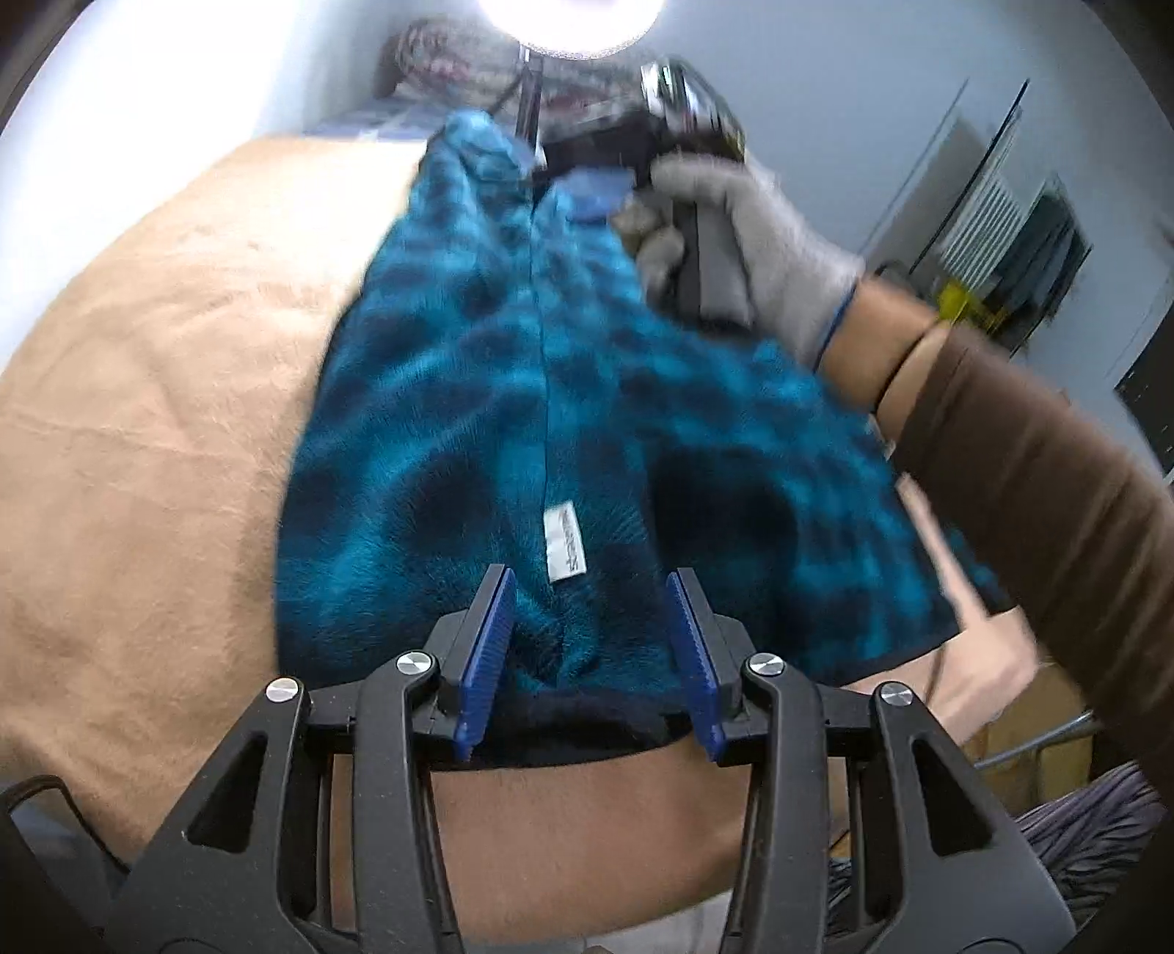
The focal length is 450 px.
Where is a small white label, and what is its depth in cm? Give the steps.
Location: (563, 541)
Edge pixels: (557, 504), (568, 578)
Size in the image = sqrt((568 - 557)**2 + (578 - 504)**2) = 75 px
True size ~ 2.7 cm
Depth = focal length * true size / size in the image = 450 * 2.7 / 75 = 16.2 cm
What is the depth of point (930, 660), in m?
0.21
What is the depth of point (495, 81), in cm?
74.6
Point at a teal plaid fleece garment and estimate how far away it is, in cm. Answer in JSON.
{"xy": [513, 410], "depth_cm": 18.1}
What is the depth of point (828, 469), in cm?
26.4
